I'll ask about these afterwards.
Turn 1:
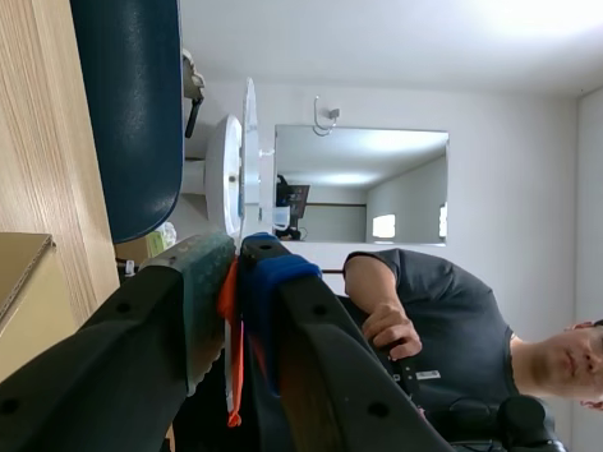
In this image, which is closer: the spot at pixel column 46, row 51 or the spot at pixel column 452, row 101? the spot at pixel column 46, row 51
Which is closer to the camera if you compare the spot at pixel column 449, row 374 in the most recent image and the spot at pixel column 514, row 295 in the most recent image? the spot at pixel column 449, row 374 in the most recent image
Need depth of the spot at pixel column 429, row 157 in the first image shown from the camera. roughly 2.77m
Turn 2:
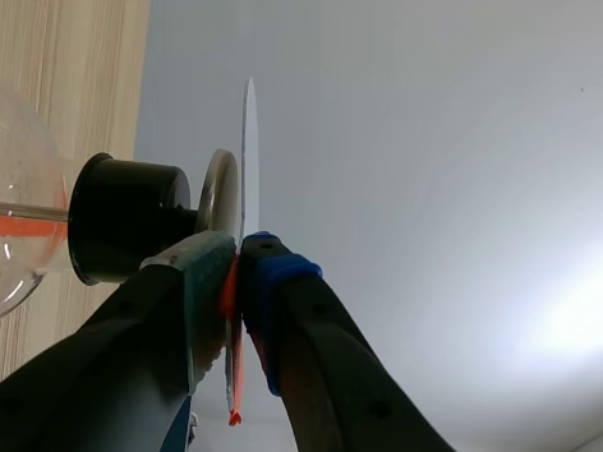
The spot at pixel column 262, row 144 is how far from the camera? roughly 1.13m
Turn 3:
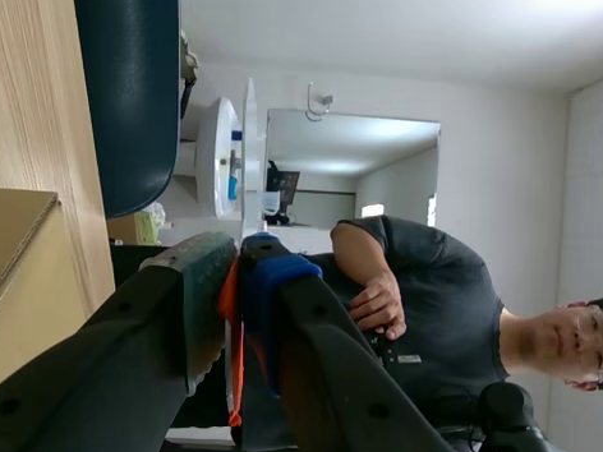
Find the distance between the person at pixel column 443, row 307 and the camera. roughly 1.05m
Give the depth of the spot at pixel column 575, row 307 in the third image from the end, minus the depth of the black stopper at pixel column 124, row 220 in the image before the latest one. 2.38m
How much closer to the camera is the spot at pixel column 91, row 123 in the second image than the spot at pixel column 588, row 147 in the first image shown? 2.05m
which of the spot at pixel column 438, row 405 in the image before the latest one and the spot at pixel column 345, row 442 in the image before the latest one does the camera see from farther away the spot at pixel column 438, row 405 in the image before the latest one
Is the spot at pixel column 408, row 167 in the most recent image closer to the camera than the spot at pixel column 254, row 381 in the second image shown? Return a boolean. false
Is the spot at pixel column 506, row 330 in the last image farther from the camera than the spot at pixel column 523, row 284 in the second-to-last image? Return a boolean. false
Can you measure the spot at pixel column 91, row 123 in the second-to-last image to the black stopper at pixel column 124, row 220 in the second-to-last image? roughly 0.33m
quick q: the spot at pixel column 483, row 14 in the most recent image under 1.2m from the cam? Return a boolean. false
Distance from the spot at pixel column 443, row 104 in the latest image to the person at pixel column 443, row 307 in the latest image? roughly 1.76m
